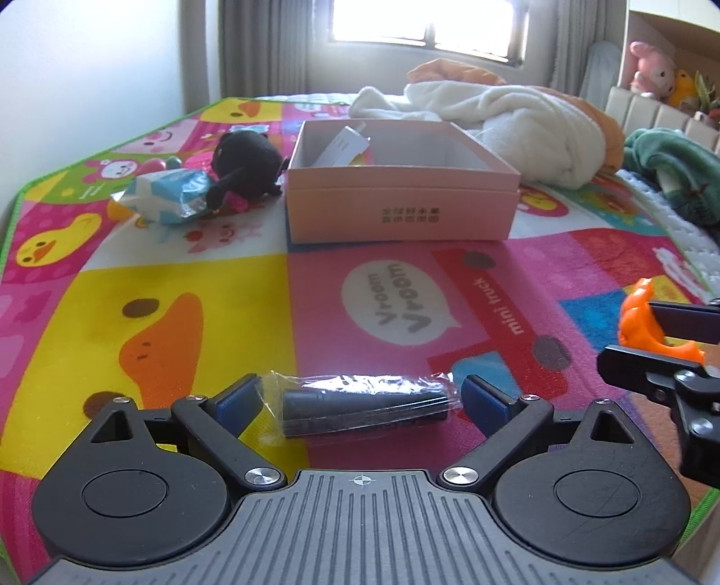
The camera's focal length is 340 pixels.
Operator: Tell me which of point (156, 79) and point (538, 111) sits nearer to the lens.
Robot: point (538, 111)
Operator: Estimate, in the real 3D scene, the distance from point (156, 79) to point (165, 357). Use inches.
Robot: 42.0 inches
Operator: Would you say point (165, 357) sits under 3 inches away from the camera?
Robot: no
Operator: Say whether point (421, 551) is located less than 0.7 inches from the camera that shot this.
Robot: no
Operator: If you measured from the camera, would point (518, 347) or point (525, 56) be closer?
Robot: point (518, 347)
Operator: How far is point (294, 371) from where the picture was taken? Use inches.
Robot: 6.9 inches
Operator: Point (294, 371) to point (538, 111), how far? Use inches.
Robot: 20.0 inches
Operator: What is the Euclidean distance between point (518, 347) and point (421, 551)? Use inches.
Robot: 6.9 inches
